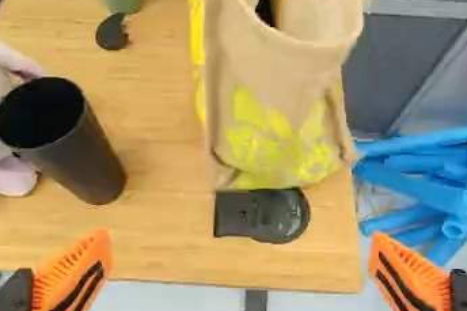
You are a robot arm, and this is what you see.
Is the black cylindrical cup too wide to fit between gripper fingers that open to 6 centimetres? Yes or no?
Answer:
Yes
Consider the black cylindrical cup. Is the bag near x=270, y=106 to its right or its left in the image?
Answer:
Right
